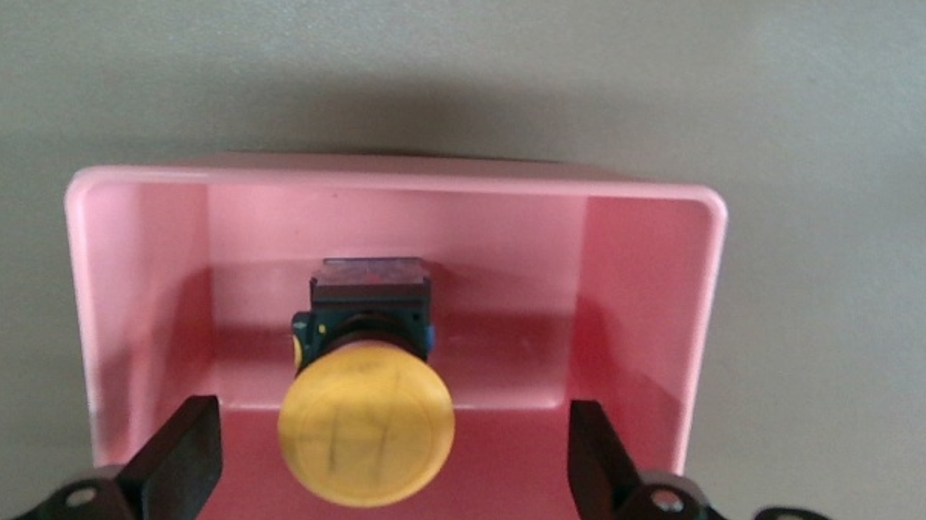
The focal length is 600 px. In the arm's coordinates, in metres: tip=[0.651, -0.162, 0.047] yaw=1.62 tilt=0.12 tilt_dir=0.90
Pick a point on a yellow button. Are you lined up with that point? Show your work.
Yellow button: pixel (365, 417)
Where the gripper would land: (400, 414)
Error right in the image ~ -0.008 m
Error up in the image ~ 0.022 m
Image right, in the arm's axes = (cos(yaw), sin(yaw)) = (cos(1.62), sin(1.62)) = (-0.049, 0.999)
Image up, in the arm's axes = (-sin(yaw), cos(yaw)) = (-0.999, -0.049)
Move = error right * image right + error up * image up = -0.008 * (-0.049, 0.999) + 0.022 * (-0.999, -0.049) = (-0.022, -0.009) m
New position = tip + move = (0.651, -0.162) + (-0.022, -0.009) = (0.629, -0.171) m
Distance to move = sqrt((-0.022)**2 + (-0.009)**2) = 0.024 m
Lined up (within 0.02 m)? 0.024 >= 0.02, so no
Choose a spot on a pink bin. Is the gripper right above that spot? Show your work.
Pink bin: pixel (574, 276)
Where the gripper would land: (400, 414)
Error right in the image ~ 0.063 m
Error up in the image ~ 0.022 m
Image right, in the arm's axes = (cos(yaw), sin(yaw)) = (cos(1.62), sin(1.62)) = (-0.049, 0.999)
Image up, in the arm's axes = (-sin(yaw), cos(yaw)) = (-0.999, -0.049)
Move = error right * image right + error up * image up = 0.063 * (-0.049, 0.999) + 0.022 * (-0.999, -0.049) = (-0.025, 0.062) m
New position = tip + move = (0.651, -0.162) + (-0.025, 0.062) = (0.626, -0.100) m
Distance to move = sqrt((-0.025)**2 + 0.062**2) = 0.067 m
Lined up (within 0.02 m)? 0.067 >= 0.02, so no
